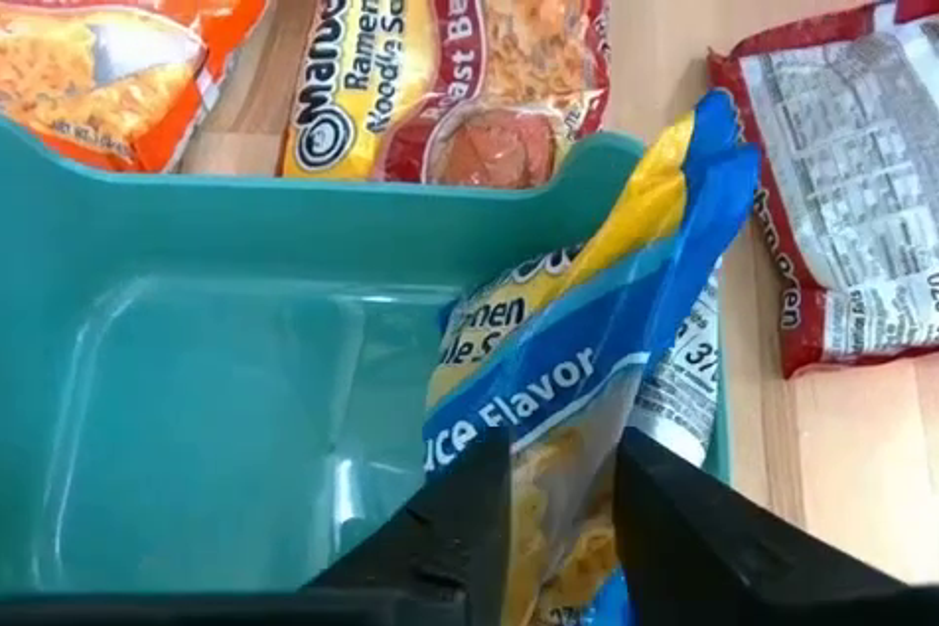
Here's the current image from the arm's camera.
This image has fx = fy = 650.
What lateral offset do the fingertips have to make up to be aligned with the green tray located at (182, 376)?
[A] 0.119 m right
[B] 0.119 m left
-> [B] 0.119 m left
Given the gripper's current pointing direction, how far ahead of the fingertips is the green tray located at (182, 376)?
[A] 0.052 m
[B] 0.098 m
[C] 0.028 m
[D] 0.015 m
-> [B] 0.098 m
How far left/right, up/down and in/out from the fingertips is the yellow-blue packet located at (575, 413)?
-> 0.000 m left; 0.008 m up; 0.001 m forward
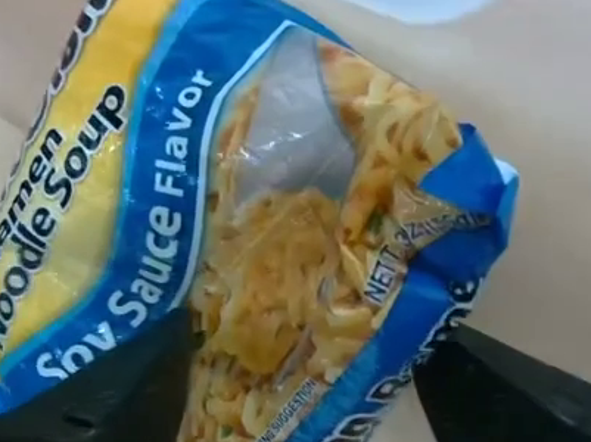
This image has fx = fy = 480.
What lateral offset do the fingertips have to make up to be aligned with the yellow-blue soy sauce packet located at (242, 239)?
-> 0.015 m left
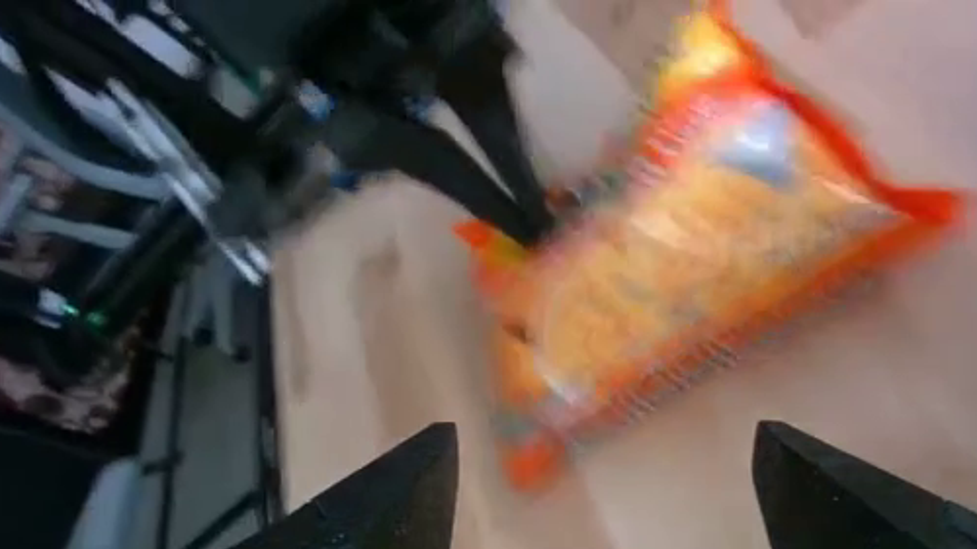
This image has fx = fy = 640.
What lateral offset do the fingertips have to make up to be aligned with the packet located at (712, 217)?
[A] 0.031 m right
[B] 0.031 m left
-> [A] 0.031 m right
